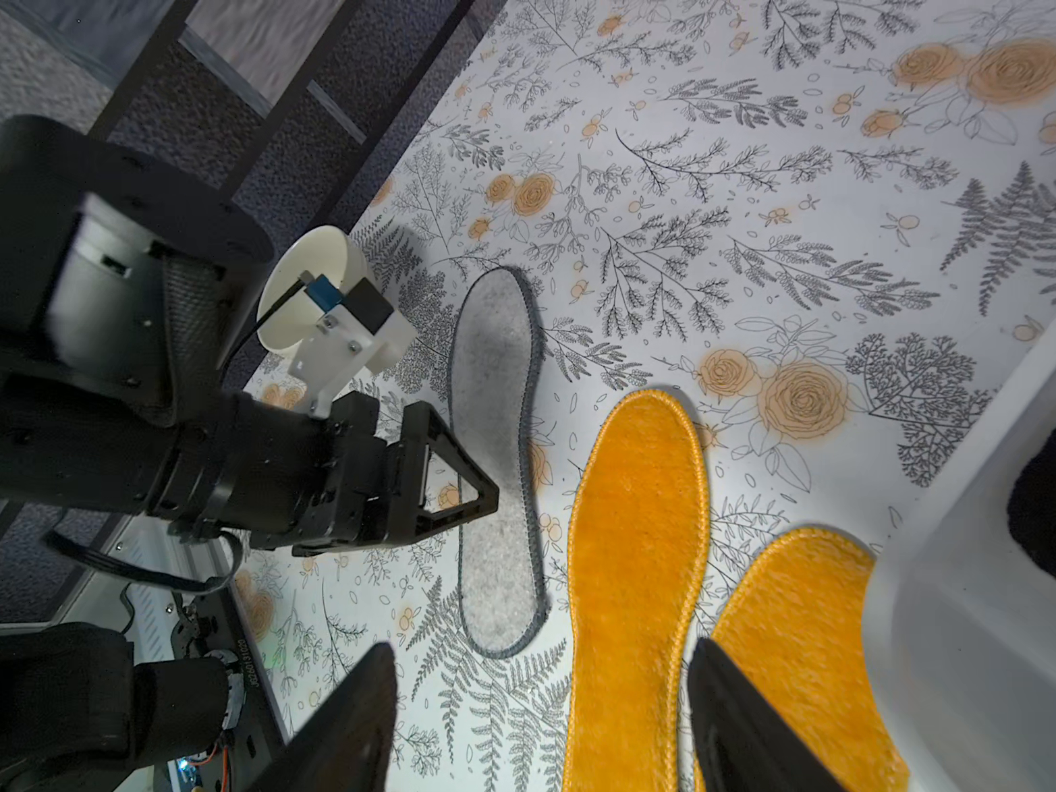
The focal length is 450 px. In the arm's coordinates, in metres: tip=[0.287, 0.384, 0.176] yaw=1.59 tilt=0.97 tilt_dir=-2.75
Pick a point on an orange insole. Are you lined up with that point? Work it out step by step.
Orange insole: pixel (637, 547)
Where the gripper would land if lowered vertically: (691, 640)
Gap right in the image ~ -0.021 m
Gap up in the image ~ 0.042 m
Image right, in the arm's axes = (cos(yaw), sin(yaw)) = (cos(1.59), sin(1.59)) = (-0.019, 1.000)
Image up, in the arm's axes = (-sin(yaw), cos(yaw)) = (-1.000, -0.019)
Move = gap right * image right + gap up * image up = -0.021 * (-0.019, 1.000) + 0.042 * (-1.000, -0.019) = (-0.042, -0.022) m
New position = tip + move = (0.287, 0.384) + (-0.042, -0.022) = (0.245, 0.362) m
Length of the move = sqrt((-0.042)**2 + (-0.022)**2) = 0.047 m
Lined up (within 0.02 m)? 0.047 >= 0.02, so no
